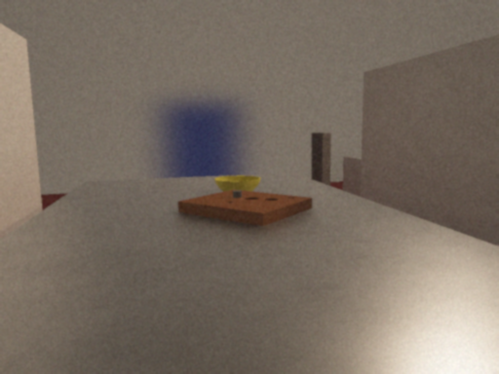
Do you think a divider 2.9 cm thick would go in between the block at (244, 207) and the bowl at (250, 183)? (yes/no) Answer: no
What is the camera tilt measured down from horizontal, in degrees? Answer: about 9 degrees
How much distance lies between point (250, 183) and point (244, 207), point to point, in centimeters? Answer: about 22.1 cm
